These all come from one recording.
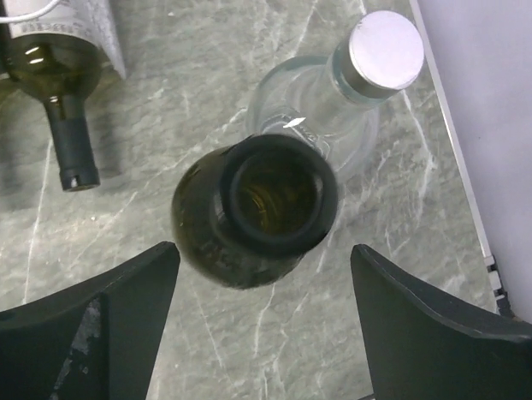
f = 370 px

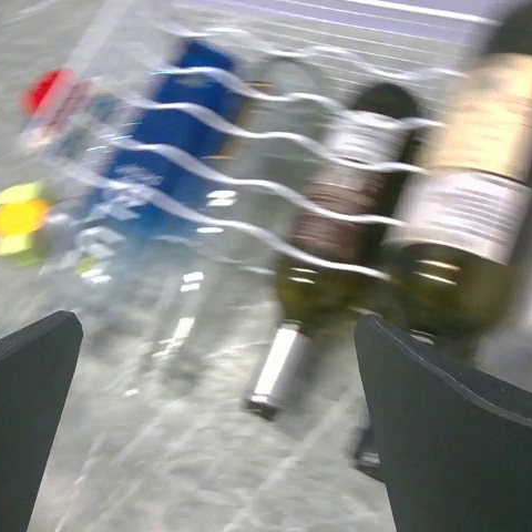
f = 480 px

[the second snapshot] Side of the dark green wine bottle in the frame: right.
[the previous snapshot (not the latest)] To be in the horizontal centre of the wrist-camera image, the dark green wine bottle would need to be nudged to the right.
